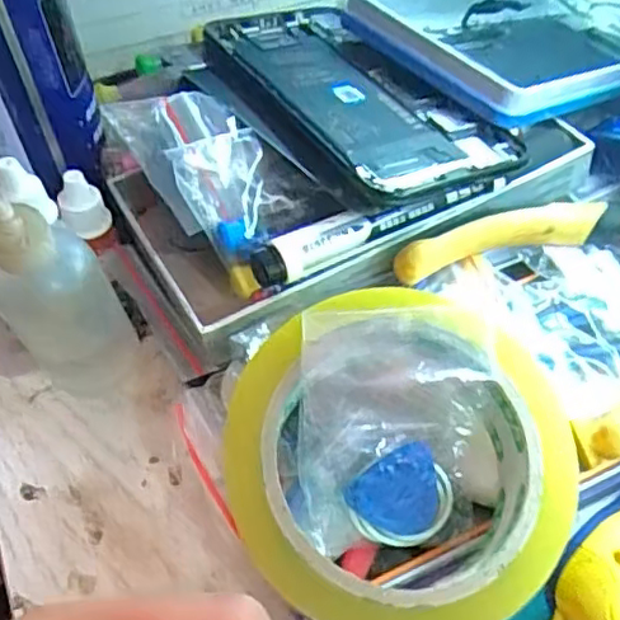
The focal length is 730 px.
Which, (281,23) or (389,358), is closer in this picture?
(389,358)

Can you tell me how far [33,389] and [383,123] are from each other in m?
0.169

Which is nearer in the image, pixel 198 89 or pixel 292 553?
pixel 292 553

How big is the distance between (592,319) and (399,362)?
9.2 cm

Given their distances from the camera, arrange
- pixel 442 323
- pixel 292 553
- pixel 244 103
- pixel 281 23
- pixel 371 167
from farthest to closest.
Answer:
1. pixel 281 23
2. pixel 244 103
3. pixel 371 167
4. pixel 442 323
5. pixel 292 553

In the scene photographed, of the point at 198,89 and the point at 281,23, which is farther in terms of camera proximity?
the point at 281,23

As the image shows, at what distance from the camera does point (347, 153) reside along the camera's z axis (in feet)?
0.846

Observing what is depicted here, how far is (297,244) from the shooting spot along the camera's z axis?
246mm

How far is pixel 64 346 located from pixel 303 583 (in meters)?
0.117

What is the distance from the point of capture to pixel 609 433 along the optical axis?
21.8 centimetres

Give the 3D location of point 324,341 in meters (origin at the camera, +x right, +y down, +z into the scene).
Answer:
(0.004, 0.009, 0.217)

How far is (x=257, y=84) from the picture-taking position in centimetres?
28.8

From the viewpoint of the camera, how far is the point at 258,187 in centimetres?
26.9

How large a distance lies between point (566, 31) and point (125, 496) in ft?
1.017

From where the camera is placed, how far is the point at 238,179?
26.7 centimetres

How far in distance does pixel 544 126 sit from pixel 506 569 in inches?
7.17

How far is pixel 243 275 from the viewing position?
0.865 ft

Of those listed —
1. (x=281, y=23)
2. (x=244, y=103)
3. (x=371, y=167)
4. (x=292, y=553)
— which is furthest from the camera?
(x=281, y=23)

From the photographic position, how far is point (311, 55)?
1.035 ft

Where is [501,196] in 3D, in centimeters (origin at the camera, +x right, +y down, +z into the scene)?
(7.4, -4.4, 28.1)

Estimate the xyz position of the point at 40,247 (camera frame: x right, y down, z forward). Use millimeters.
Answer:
(-81, -19, 227)

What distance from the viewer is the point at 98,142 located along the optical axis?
0.312m

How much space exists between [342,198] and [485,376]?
0.270 ft
